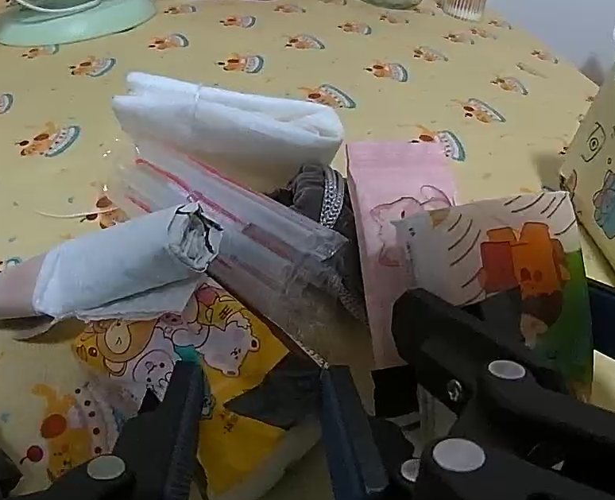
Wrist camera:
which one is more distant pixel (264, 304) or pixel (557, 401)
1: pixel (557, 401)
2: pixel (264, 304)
2
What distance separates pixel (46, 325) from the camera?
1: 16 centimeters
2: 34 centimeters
1
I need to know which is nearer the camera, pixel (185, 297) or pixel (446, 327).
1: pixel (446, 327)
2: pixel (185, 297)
1
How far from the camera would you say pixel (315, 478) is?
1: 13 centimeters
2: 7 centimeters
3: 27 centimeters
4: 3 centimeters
1
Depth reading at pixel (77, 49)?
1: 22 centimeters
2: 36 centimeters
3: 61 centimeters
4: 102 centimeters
2
